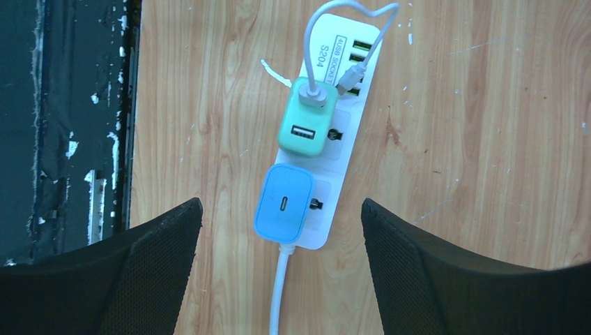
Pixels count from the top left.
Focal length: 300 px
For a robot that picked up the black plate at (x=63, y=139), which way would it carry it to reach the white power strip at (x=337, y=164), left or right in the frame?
Right.

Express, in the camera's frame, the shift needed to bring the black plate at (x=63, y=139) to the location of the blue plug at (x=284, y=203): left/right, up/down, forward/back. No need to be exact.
Right by 178 mm / down by 41 mm / back by 73 mm.

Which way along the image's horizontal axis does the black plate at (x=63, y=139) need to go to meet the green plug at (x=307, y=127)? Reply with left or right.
Right.

